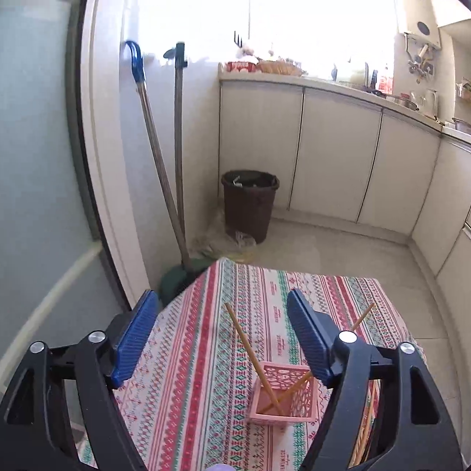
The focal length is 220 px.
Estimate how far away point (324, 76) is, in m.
1.148
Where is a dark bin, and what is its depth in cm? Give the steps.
Pixel: (249, 190)
Edges: (224, 198), (271, 210)
Span in pixels = sqrt((271 - 224)**2 + (210 - 198)**2) = 49 px
Physical span ~ 21.3 cm
Distance = focal length * physical span / span in pixels = 220 * 21.3 / 49 = 95.6 cm
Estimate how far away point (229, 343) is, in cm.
37.1
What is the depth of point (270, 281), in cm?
49.7
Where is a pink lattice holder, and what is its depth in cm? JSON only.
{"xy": [299, 408], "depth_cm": 22.3}
